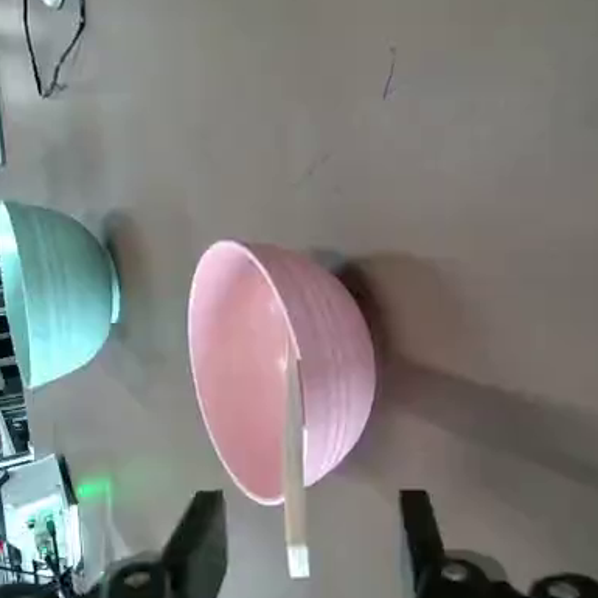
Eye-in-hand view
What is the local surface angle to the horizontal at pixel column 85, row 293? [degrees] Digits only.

63

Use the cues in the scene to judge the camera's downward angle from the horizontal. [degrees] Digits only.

30

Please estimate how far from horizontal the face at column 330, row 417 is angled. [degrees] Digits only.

74

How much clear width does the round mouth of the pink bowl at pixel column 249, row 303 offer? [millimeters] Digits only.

114

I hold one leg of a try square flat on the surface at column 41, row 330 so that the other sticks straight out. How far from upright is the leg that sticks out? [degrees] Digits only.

78

